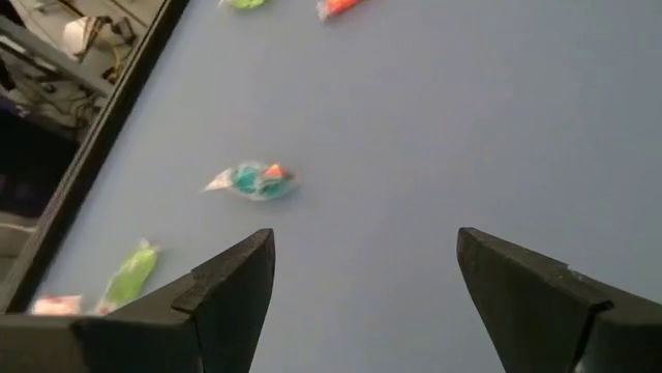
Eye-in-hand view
Query: How far does the tiny teal wrapped candy seen at (250,180) sit to either side of the jaws in centimeters? No need to be exact. Format: JSON Positive means right.
Result: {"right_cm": -7}
Query: How far is the tiny teal wrapped candy seen at (250,180) beyond where the jaws currently end, along the gripper axis in centimeters? No need to be exact. Format: JSON
Result: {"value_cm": 12}
